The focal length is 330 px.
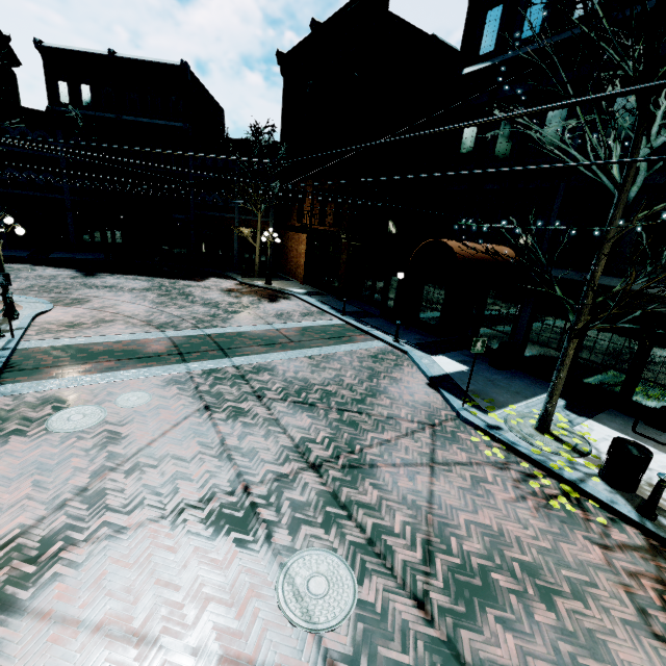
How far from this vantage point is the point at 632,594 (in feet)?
15.2

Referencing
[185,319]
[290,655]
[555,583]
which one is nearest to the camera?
[290,655]

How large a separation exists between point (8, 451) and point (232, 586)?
4971 millimetres

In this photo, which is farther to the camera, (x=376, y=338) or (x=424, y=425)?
(x=376, y=338)

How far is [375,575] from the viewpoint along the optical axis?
4504 millimetres

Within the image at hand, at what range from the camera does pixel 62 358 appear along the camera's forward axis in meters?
9.51

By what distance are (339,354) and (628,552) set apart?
8.61m

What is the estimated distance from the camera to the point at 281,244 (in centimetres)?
2686

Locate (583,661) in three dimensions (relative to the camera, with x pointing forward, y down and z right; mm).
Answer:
(3818, 3765, 2870)

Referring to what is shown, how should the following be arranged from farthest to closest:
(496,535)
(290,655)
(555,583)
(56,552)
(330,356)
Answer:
(330,356), (496,535), (555,583), (56,552), (290,655)

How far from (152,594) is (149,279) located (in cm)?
2052

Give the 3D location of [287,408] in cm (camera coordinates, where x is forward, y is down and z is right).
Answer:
(828, 188, -113)

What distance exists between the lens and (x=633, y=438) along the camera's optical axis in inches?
331

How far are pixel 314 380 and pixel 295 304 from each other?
939 cm

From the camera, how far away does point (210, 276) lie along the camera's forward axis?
24.3 metres

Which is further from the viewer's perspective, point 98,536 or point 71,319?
point 71,319

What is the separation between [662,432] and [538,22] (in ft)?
42.8

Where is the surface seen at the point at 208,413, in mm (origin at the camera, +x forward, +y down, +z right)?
(7699, 1865, -2875)

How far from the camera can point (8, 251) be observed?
2419 cm

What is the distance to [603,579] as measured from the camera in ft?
15.8

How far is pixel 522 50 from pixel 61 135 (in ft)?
97.3

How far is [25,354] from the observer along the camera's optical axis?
951 cm

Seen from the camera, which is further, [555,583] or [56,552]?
[555,583]
